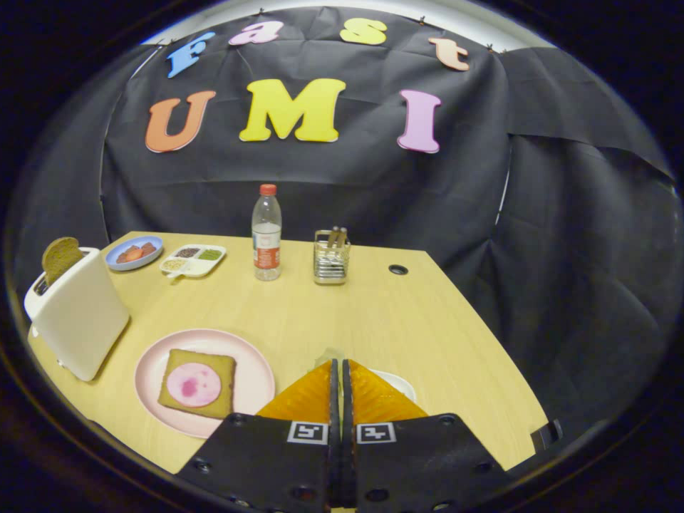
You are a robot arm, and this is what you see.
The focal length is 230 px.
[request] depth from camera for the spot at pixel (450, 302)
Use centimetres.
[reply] 48.6 cm
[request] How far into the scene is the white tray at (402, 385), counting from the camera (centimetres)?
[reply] 26.0 cm
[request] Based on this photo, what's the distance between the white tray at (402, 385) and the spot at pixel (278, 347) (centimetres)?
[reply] 19.6 cm
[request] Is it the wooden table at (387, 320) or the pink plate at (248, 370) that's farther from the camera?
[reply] The wooden table
